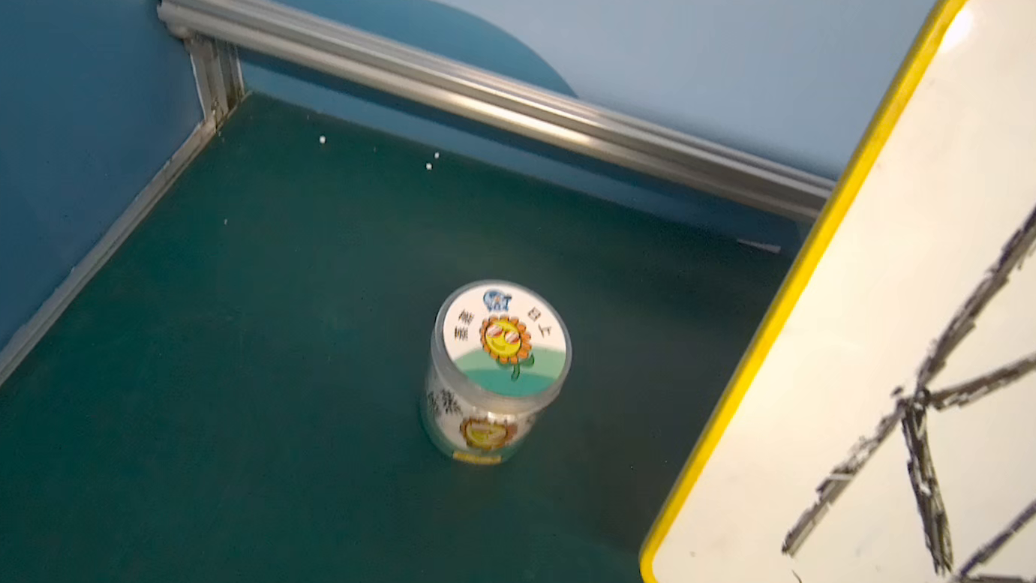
**Does the round labelled jar have a width larger than 6cm?**
Yes.

**How long is the round labelled jar in actual size, in centimetres?**
~11.1cm.

**What distance separates the round labelled jar from the camera, in centimetres?**
~29.0cm.

